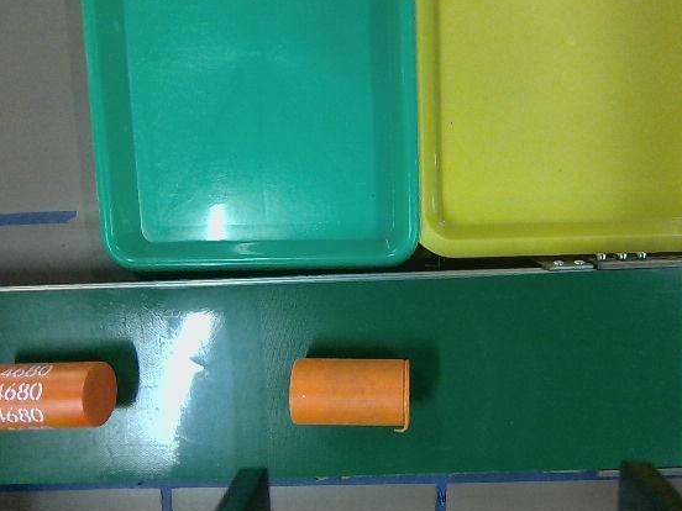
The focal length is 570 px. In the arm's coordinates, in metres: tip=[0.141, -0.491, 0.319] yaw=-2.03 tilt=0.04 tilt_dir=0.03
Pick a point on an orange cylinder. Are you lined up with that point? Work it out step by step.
Orange cylinder: pixel (334, 390)
Spot straight below the gripper: (422, 323)
Error right in the picture ~ -0.062 m
Error up in the picture ~ -0.041 m
Picture right, in the arm's axes = (cos(yaw), sin(yaw)) = (cos(-2.03), sin(-2.03)) = (-0.443, -0.896)
Picture up, in the arm's axes = (-sin(yaw), cos(yaw)) = (0.896, -0.443)
Move = error right * picture right + error up * picture up = -0.062 * (-0.443, -0.896) + (-0.041) * (0.896, -0.443) = (-0.009, 0.074) m
Goal = tip + move = (0.141, -0.491) + (-0.009, 0.074) = (0.132, -0.417) m
Length of the move = sqrt((-0.009)**2 + 0.074**2) = 0.075 m
Lined up (within 0.02 m)? 0.075 >= 0.02, so no
